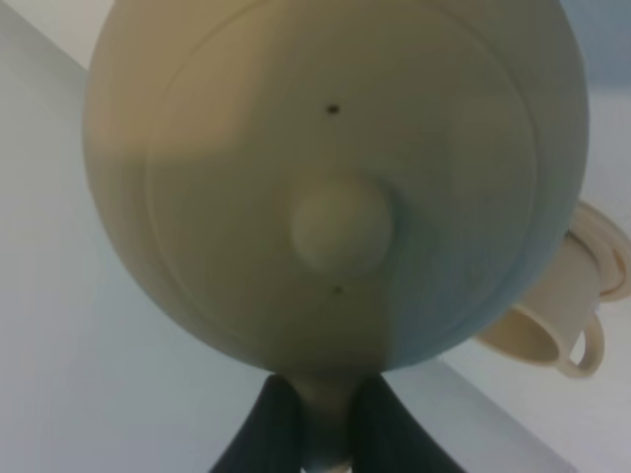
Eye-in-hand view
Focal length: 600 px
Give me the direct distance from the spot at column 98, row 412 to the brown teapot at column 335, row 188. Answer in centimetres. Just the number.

35.3

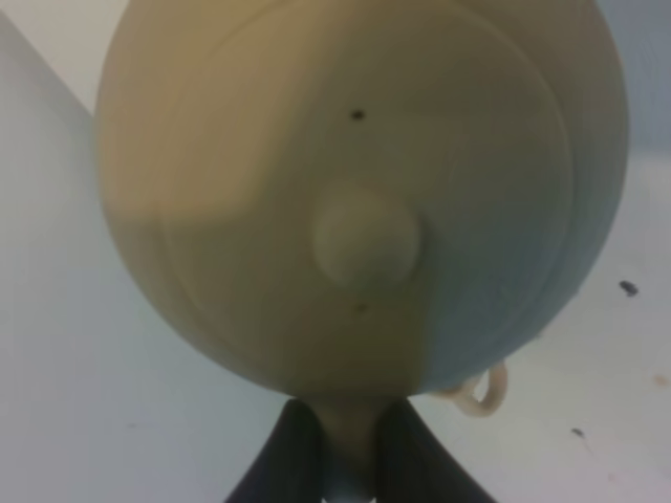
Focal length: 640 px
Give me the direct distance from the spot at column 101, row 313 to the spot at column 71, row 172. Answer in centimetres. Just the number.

8.0

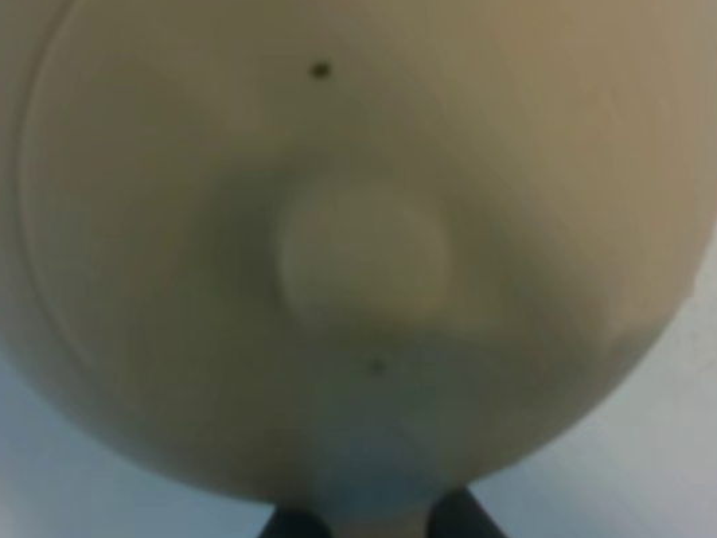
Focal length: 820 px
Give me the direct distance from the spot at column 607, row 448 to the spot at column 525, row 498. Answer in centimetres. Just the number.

2.2

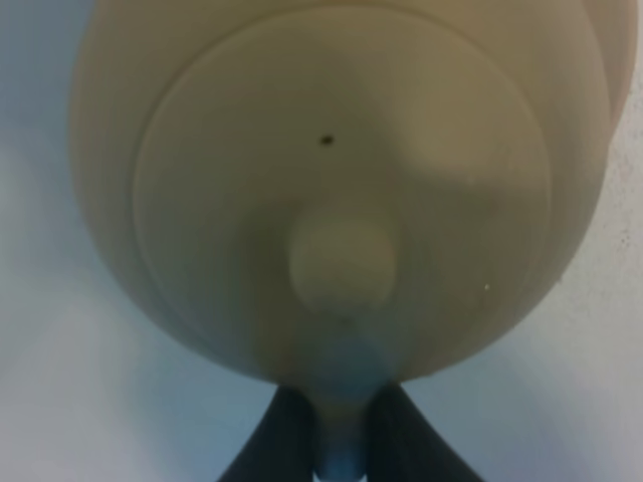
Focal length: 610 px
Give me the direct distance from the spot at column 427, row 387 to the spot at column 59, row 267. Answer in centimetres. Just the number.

12.5

